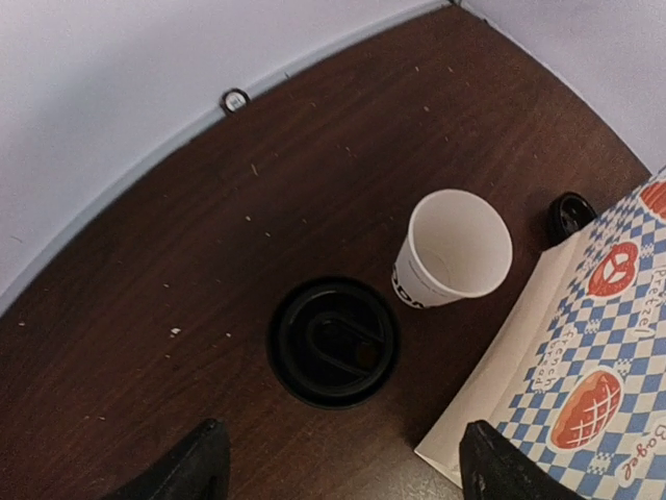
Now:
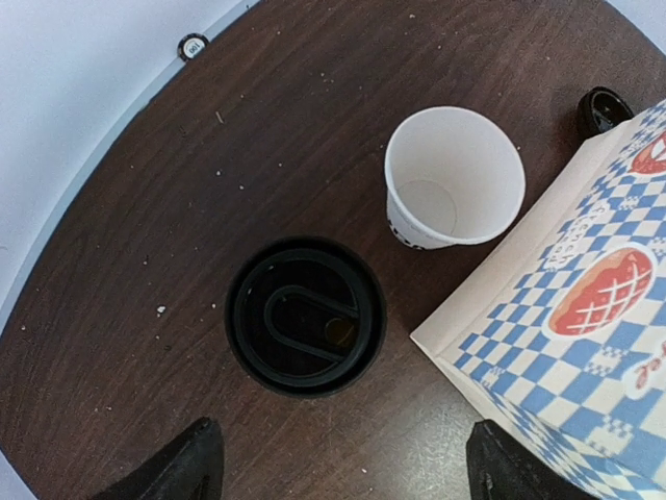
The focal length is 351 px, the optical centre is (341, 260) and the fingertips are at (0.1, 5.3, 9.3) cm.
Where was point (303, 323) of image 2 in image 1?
[336, 343]
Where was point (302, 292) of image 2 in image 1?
[340, 318]
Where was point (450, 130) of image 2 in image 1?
[460, 209]
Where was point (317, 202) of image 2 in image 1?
[333, 258]
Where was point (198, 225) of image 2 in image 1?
[223, 261]
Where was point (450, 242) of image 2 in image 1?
[451, 297]
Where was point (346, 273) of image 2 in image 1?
[376, 307]
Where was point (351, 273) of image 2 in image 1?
[380, 307]
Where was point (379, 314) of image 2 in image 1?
[397, 346]
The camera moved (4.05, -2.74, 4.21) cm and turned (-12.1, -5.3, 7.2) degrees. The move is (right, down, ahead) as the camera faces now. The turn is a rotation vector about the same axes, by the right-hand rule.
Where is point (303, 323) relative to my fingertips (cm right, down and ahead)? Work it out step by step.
Match in image 1: (336, 343)
Lens distortion: small
Without the rotation = (336, 343) rotated by (12.1, 5.3, -7.2) degrees = (374, 266)
Parallax in x = 374 - 303 = 71 px
Pixels from centre = 374 - 341 = 33 px
Depth = (focal length * move right - pixels from centre * move ahead) / parallax = (351 * 4.05 - 33 * 4.21) / 71 = (1421.55 - 138.93) / 71 = 1282.62 / 71 = 18.1 cm
Right of the camera = (x - centre x) * depth / focal length = (303 - 341) * 18.1 / 351 = -2.0 cm
Down from the camera = (y - centre y) * depth / focal length = (323 - 260) * 18.1 / 351 = 3.2 cm
From the fingertips = (right, down, depth) - fingertips = (-2.0, 3.2, 18.1) - (0.1, 5.3, 9.3) = (-2.1, -2.1, 8.8) cm
Would closing now pinch that exact spot? no
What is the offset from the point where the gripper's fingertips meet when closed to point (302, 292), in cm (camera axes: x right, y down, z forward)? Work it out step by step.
Match in image 1: (340, 318)
Lens distortion: small
Without the rotation = (340, 318) rotated by (12.1, 5.3, -7.2) degrees = (375, 241)
Parallax in x = 375 - 302 = 73 px
Pixels from centre = 375 - 341 = 34 px
Depth = (focal length * move right - pixels from centre * move ahead) / parallax = (351 * 4.05 - 34 * 4.21) / 73 = (1421.55 - 143.14) / 73 = 1278.41 / 73 = 17.5 cm
Right of the camera = (x - centre x) * depth / focal length = (302 - 341) * 17.5 / 351 = -1.9 cm
Down from the camera = (y - centre y) * depth / focal length = (292 - 260) * 17.5 / 351 = 1.6 cm
From the fingertips = (right, down, depth) - fingertips = (-1.9, 1.6, 17.5) - (0.1, 5.3, 9.3) = (-2.0, -3.7, 8.2) cm
Would closing now pinch that exact spot? no
